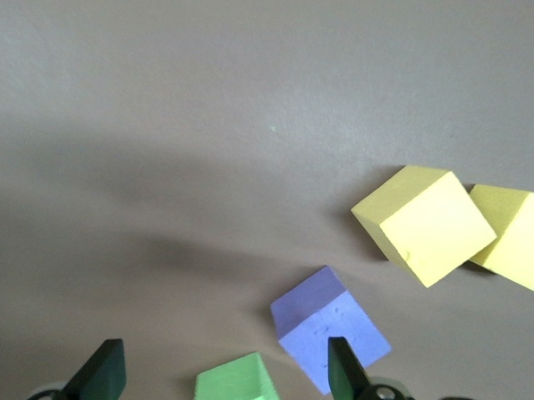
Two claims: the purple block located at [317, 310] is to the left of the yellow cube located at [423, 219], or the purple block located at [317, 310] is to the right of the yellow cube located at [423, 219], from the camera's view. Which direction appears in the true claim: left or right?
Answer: Left.
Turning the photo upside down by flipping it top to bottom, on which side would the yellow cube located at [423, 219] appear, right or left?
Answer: Right.
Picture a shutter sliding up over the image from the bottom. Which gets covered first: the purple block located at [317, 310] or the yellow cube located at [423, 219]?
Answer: The purple block.
